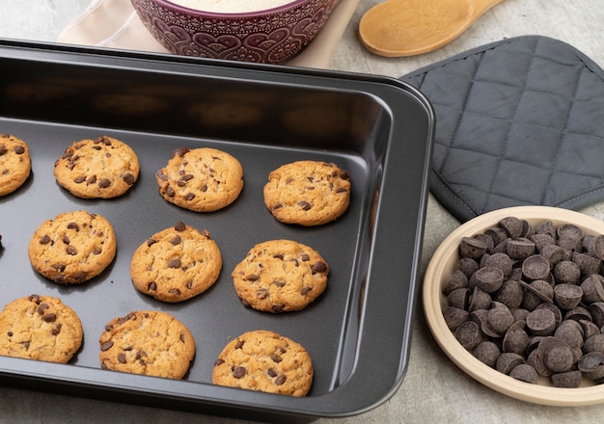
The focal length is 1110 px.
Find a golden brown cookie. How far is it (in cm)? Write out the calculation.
Position in the image: (264, 364)
Endpoints: (216, 359), (313, 369)
Size in pixels = √((313 − 216)² + (369 − 359)²) = 98 px
Real size ≈ 5.6 cm
Depth = focal length × real size / size in pixels = 1110 × 5.6 / 98 = 63.4 cm
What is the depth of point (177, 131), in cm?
75.8
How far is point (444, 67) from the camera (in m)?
0.85
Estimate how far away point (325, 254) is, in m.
0.71
